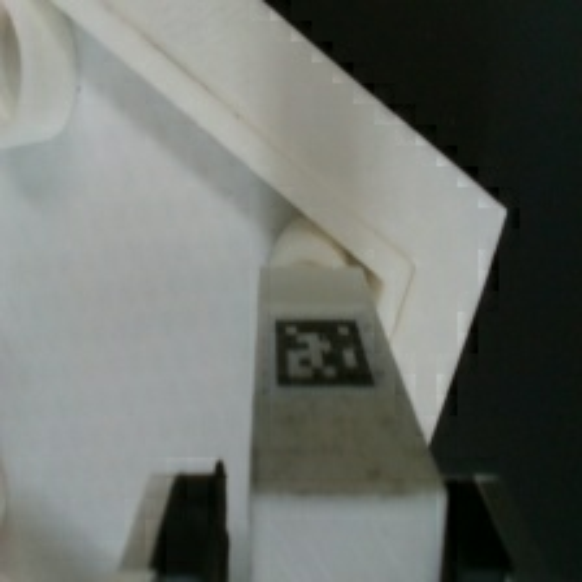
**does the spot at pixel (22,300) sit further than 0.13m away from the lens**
Yes.

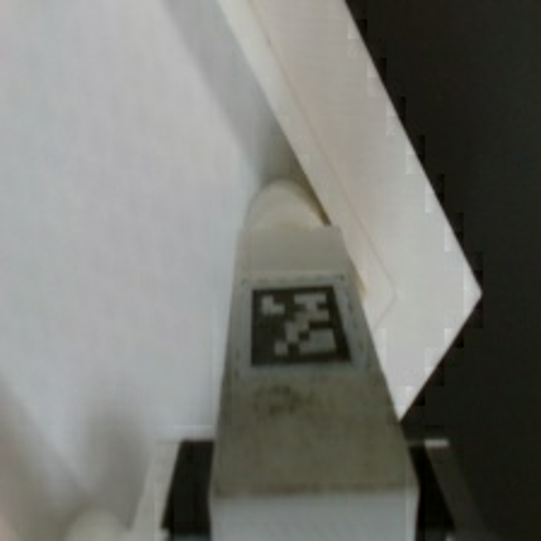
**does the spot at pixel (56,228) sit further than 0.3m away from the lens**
No.

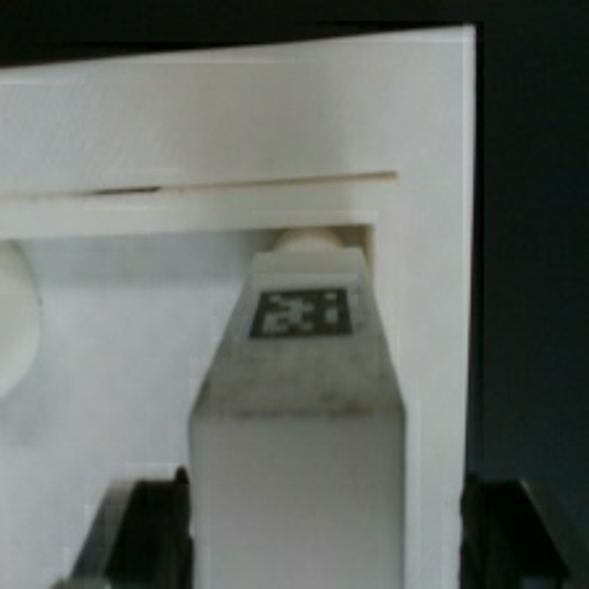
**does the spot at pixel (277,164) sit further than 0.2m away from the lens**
No.

